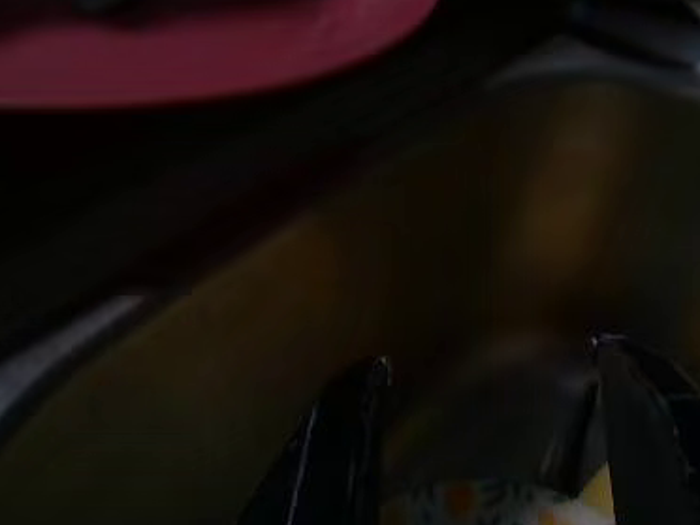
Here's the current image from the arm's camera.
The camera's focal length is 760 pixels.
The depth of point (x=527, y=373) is 38 cm.
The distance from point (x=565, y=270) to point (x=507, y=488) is 11 cm.
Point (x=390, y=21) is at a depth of 21 cm.
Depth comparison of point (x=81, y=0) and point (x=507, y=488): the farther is point (x=507, y=488).
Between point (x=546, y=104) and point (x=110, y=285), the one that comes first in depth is point (x=110, y=285).
